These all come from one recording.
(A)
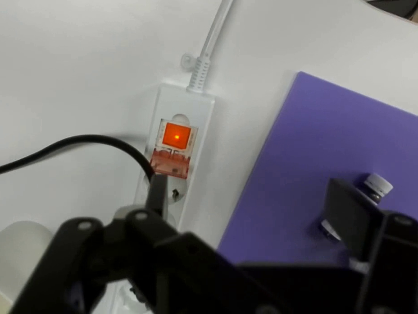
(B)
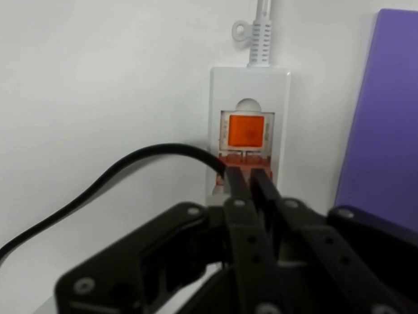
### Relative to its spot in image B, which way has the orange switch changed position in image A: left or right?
Left.

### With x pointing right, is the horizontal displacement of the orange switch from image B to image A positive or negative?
Negative.

